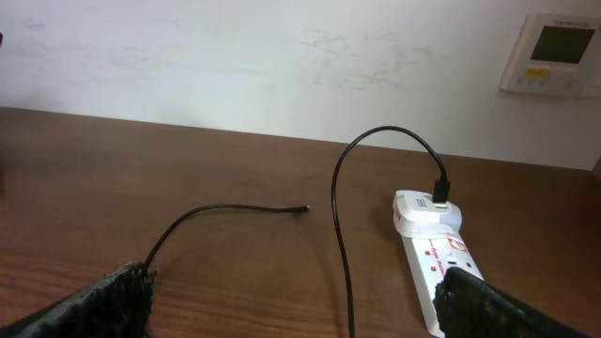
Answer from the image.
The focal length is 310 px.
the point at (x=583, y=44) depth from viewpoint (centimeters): 48
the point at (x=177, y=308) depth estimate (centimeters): 27
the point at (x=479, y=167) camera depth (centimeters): 57
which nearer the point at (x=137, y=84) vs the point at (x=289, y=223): point at (x=289, y=223)
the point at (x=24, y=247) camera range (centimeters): 32
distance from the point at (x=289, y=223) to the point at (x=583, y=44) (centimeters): 55
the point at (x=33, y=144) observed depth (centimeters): 52
